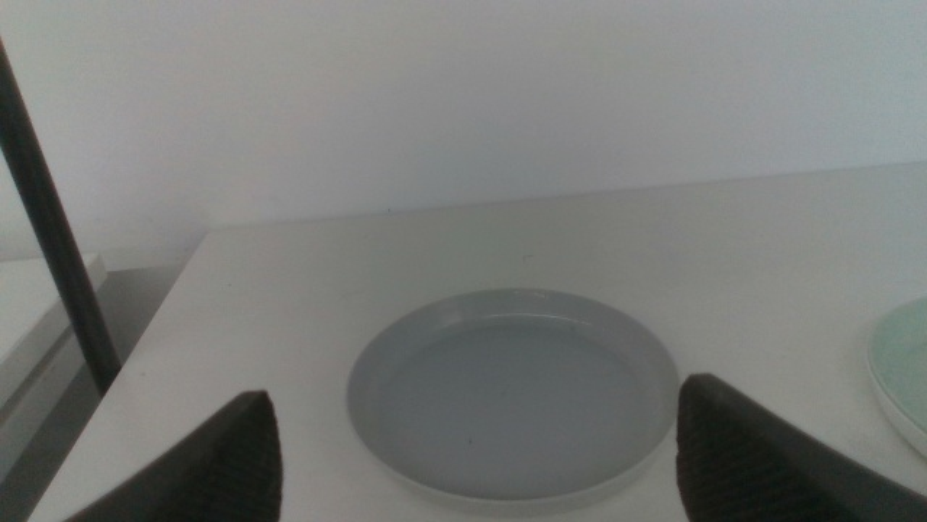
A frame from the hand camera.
**The grey bowl at (516, 392) on the left side of the tool?**
No.

**what depth is the grey bowl at (516, 392) at
No need to be exact.**
386 millimeters.

